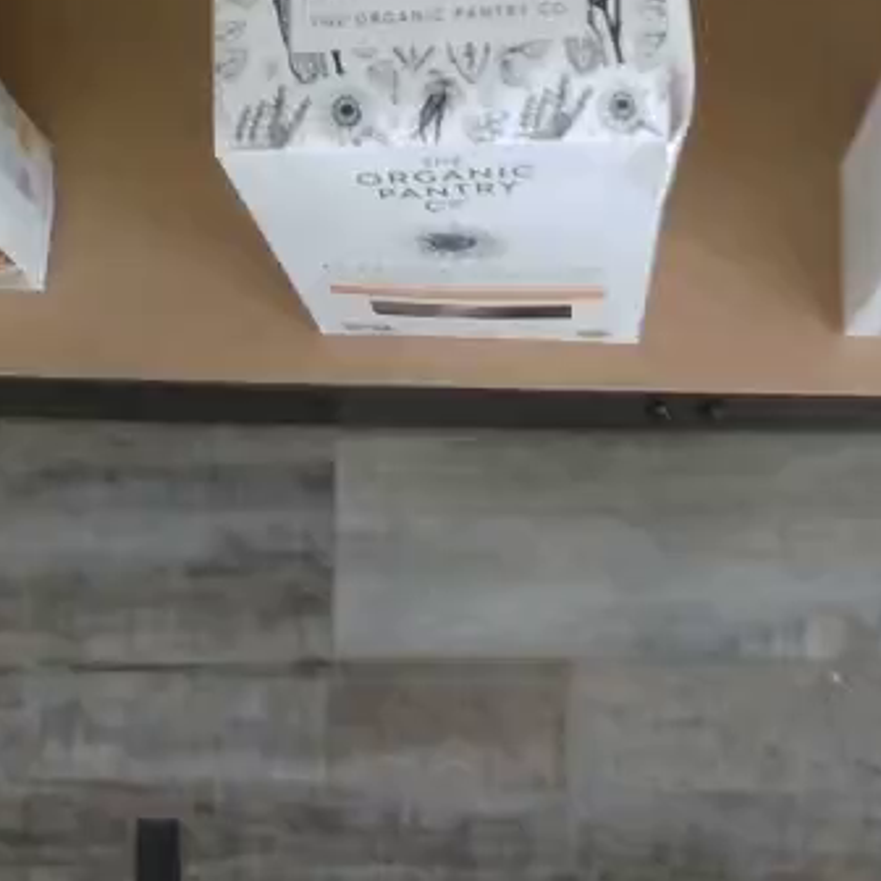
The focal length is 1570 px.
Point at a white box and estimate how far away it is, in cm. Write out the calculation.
Location: (449, 150)
Endpoints: (221, 159), (675, 159)
Size in the image = 675 - 221 = 454 px
Actual size ≈ 11.9 cm
Distance from the camera = focal length × actual size / size in the image = 1570 × 11.9 / 454 = 41.2 cm
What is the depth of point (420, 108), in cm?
40.7
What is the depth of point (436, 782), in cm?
64.8
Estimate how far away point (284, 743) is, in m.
0.654
